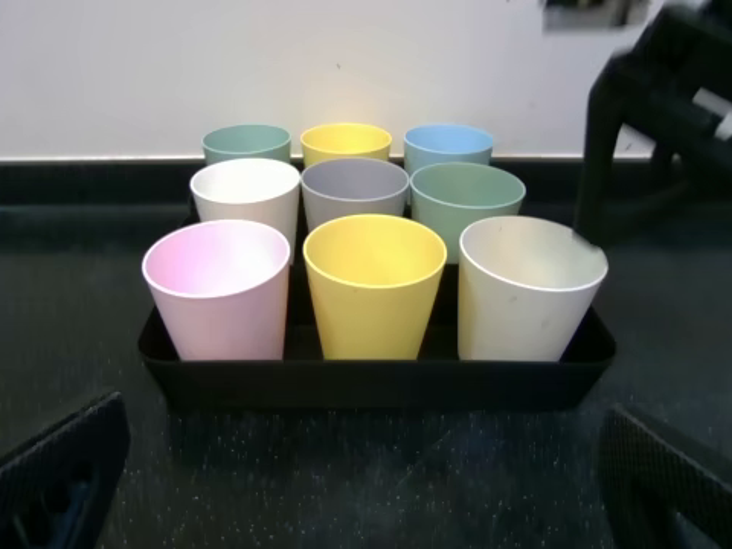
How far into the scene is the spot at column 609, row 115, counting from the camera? 8 inches.
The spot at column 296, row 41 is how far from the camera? 16 inches.
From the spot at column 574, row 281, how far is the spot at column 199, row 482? 9 inches.
